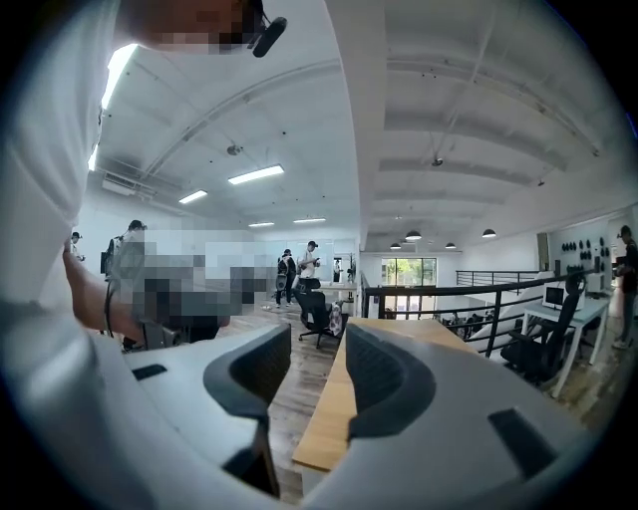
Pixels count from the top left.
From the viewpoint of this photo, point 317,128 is 227 centimetres away.
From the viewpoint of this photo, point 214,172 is 335 centimetres away.
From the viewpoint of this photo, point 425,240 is 635 centimetres away.
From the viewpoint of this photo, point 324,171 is 363 centimetres away.
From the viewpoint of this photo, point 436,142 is 215 centimetres away.
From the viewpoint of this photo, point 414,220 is 608 centimetres away.
